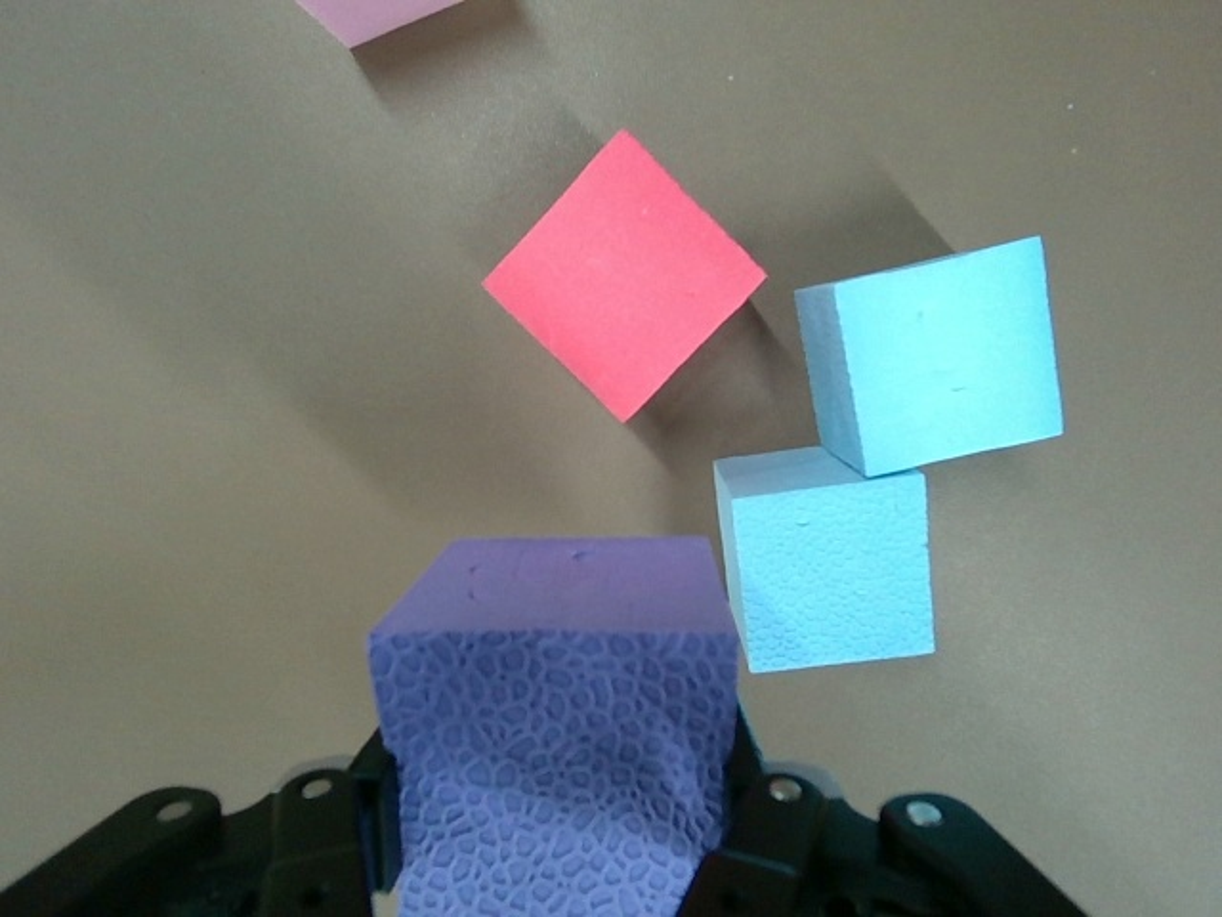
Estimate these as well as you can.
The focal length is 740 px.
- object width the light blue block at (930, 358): 76 mm
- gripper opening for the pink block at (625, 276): 60 mm
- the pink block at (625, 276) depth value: 219 mm
